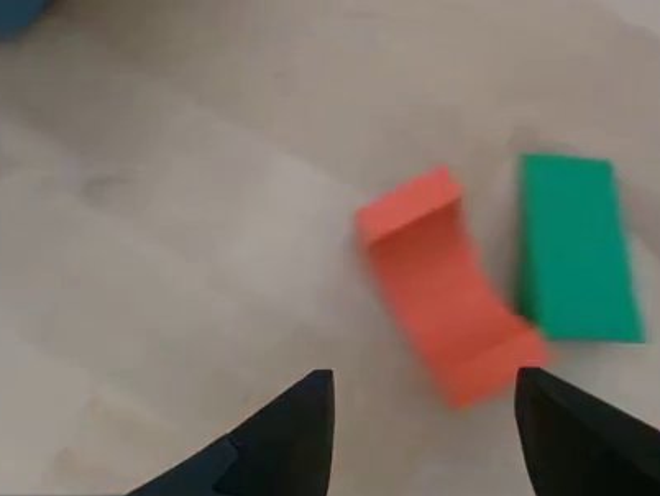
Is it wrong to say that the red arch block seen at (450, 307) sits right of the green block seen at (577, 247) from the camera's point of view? yes
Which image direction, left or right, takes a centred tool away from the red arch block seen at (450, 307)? left
